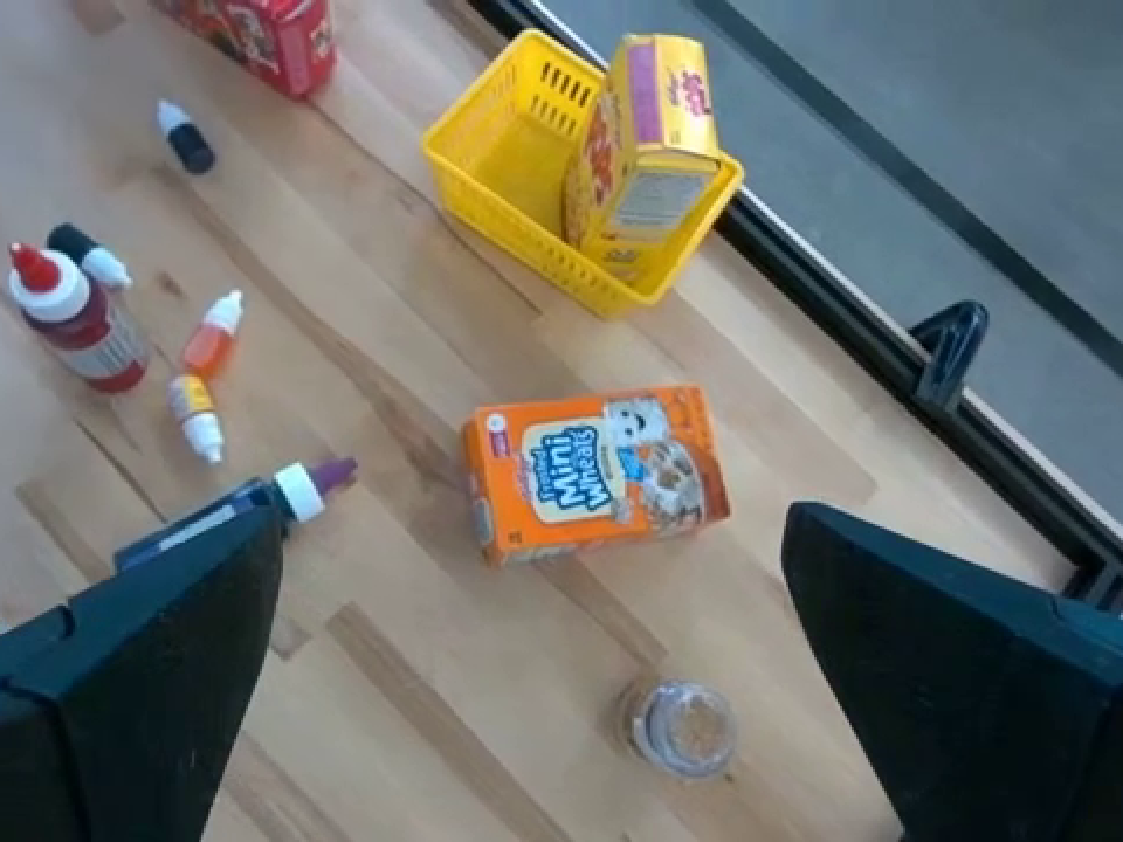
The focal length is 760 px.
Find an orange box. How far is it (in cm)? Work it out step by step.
Pixel: (595, 475)
Endpoints: (470, 488), (714, 447)
Size in pixels = √((714 − 470)² + (488 − 447)²) = 247 px
Physical size ≈ 12.6 cm
Distance from the camera = focal length × physical size ÷ size in pixels = 760 × 12.6 ÷ 247 = 38.8 cm
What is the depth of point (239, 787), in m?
0.351
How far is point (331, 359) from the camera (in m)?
0.422
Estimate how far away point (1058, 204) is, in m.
1.651
